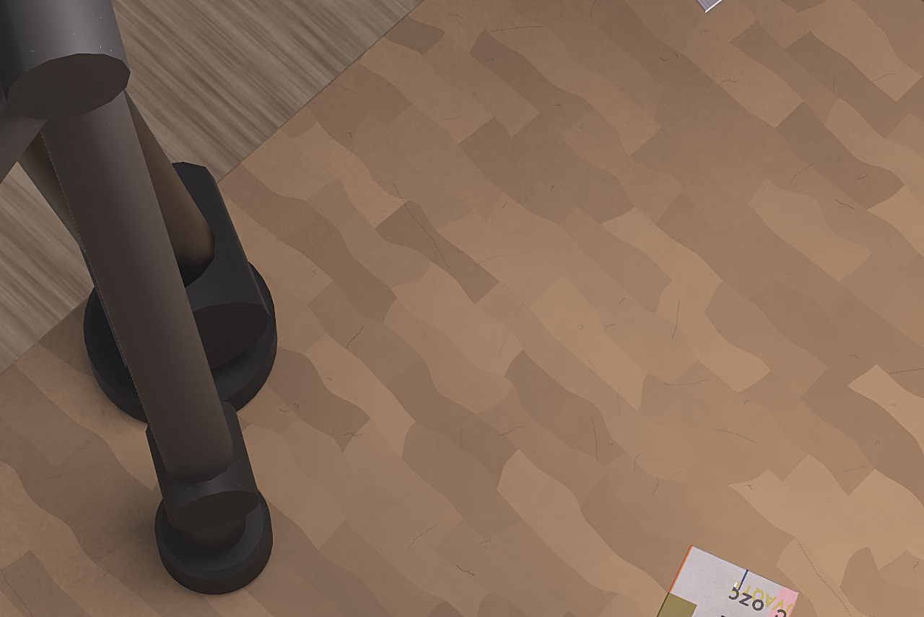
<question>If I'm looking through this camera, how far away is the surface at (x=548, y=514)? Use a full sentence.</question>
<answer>From the lens, the surface at (x=548, y=514) is about 1.94 m away.</answer>
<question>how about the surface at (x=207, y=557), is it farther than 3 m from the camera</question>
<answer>No</answer>
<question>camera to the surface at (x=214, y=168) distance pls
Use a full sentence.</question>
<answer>In camera coordinates, the surface at (x=214, y=168) has a depth of 2.79 m.</answer>
